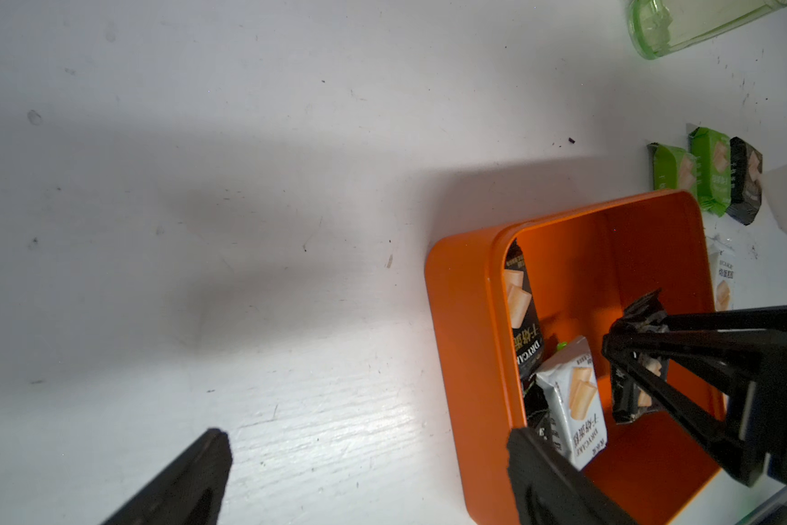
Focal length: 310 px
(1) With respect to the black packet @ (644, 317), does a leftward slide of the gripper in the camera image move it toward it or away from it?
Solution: away from it
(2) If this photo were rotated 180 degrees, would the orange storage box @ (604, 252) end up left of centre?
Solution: yes
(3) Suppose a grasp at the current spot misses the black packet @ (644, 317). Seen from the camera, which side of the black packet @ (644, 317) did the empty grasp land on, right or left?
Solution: left
